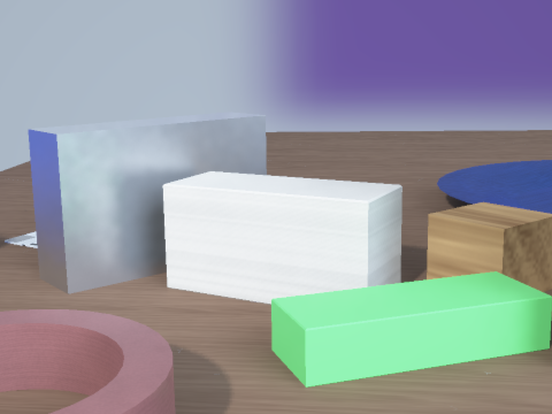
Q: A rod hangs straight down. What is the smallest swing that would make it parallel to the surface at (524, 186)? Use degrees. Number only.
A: 75
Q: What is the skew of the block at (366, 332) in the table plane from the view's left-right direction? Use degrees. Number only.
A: 19
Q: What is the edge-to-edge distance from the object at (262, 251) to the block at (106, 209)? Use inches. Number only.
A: 0.3
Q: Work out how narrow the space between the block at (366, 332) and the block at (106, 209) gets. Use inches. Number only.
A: 4.7
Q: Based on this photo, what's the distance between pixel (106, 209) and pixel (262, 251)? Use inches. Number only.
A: 3.3
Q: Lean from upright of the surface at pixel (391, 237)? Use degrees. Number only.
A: 0
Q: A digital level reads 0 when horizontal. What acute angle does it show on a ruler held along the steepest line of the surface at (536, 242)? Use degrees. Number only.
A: 90
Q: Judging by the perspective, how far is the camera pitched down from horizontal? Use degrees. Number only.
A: 12
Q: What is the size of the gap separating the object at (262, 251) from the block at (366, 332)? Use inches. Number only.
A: 0.7
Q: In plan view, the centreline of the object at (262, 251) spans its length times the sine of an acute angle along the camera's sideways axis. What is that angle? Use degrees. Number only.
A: 62
